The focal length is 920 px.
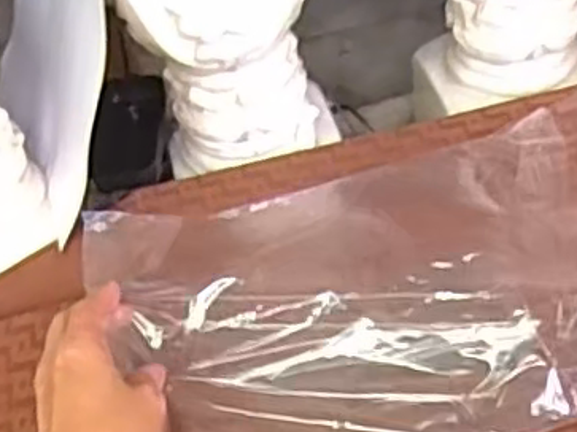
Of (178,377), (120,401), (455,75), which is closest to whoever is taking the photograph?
(120,401)

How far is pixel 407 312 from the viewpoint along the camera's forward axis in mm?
525

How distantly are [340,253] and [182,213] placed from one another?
123 millimetres

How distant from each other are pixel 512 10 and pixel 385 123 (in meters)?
0.201

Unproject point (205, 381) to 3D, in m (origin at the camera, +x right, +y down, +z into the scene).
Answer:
(-0.049, 0.100, 0.552)

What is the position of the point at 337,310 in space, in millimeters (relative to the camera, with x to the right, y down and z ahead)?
(29, 55, 536)

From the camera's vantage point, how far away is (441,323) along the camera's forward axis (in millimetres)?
518

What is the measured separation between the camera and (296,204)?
61.6 centimetres

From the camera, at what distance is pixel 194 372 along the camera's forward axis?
0.555 metres

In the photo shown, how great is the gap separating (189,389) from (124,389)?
0.254ft

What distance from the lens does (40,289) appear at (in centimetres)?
64.5

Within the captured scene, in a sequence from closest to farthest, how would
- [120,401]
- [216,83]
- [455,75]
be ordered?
[120,401]
[216,83]
[455,75]

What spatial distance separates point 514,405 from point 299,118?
10.82 inches

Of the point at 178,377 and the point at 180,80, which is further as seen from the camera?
the point at 180,80

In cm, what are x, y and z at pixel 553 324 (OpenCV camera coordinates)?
(14.9, 6.1, 50.3)

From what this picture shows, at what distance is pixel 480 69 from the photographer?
68.2cm

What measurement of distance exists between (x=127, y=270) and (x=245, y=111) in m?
0.139

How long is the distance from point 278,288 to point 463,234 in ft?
0.380

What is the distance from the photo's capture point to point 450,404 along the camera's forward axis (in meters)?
0.505

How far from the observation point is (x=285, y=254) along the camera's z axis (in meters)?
0.584

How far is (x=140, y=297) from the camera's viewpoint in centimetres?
58.0

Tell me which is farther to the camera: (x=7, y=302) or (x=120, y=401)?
(x=7, y=302)

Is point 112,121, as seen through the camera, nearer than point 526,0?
No
